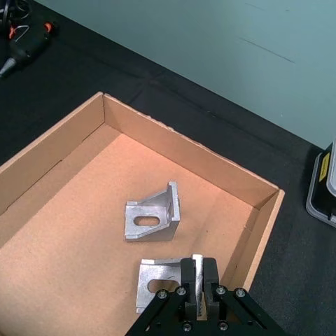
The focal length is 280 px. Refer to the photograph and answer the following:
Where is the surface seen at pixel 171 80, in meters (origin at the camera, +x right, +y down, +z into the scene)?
(0.005, -0.117, 0.368)

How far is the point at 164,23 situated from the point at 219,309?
65.7 centimetres

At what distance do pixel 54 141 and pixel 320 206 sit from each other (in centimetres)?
25.9

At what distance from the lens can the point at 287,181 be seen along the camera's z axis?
0.301 m

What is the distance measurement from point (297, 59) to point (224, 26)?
0.538 ft

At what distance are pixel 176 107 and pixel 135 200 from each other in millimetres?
141

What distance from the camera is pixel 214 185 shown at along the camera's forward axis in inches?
11.03

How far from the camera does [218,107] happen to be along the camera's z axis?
35.2 centimetres

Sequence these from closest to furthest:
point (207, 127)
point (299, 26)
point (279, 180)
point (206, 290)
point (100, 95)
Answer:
point (206, 290) < point (100, 95) < point (279, 180) < point (207, 127) < point (299, 26)

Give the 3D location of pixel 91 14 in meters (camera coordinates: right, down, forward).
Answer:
(-0.204, -0.415, 0.745)

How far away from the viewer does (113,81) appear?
350 millimetres

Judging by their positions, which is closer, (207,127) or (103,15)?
(207,127)

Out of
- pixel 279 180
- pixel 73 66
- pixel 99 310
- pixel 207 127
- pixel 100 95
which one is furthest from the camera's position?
pixel 73 66

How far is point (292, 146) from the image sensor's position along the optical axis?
33.5cm

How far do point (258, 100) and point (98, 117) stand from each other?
47.3 centimetres

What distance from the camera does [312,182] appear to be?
295 millimetres

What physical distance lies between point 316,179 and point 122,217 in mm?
209

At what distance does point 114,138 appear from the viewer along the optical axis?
0.969ft

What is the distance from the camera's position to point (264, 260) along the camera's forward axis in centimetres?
24.3

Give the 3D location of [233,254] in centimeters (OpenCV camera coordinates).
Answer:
(5.7, 7.6, 24.0)

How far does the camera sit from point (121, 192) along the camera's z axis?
0.848 feet

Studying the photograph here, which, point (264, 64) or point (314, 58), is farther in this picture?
point (264, 64)

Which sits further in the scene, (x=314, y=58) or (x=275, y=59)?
(x=275, y=59)
